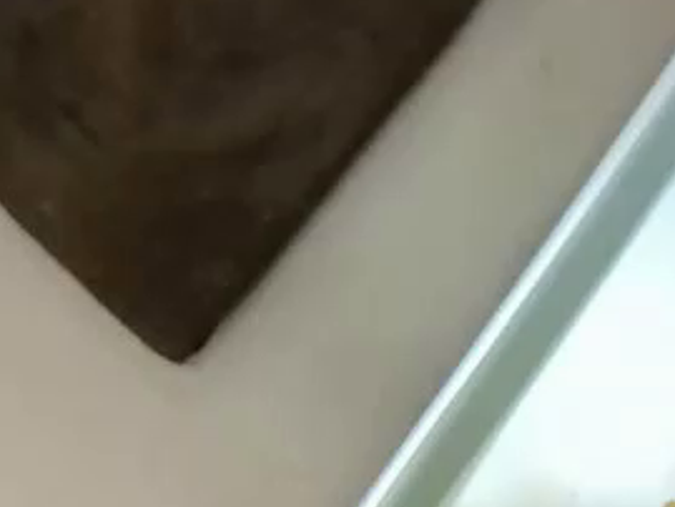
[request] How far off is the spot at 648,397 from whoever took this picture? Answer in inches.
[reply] It's roughly 9.1 inches from the lens.
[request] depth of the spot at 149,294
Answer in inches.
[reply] 10.0 inches, roughly.
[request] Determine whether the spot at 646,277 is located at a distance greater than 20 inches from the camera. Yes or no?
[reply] No
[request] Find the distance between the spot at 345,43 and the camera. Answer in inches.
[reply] Its depth is about 10.2 inches.
